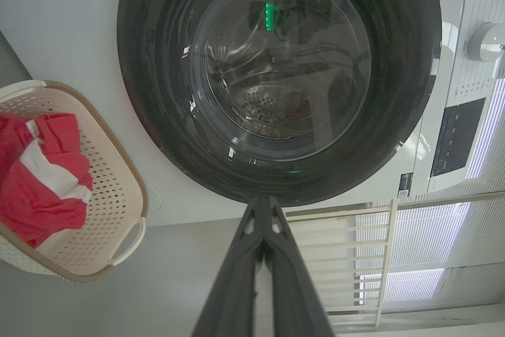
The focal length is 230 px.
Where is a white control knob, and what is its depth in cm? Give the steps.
Pixel: (489, 40)
Endpoints: (486, 61), (491, 22)
Size in pixels = √((491 - 486)² + (61 - 22)²) = 39 px
Actual size ≈ 5.4 cm
Depth = focal length × actual size / size in pixels = 230 × 5.4 / 39 = 31.8 cm
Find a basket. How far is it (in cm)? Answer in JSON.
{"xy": [74, 255], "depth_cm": 36.1}
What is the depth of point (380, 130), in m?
0.369
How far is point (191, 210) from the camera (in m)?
0.539
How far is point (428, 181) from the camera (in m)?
0.467
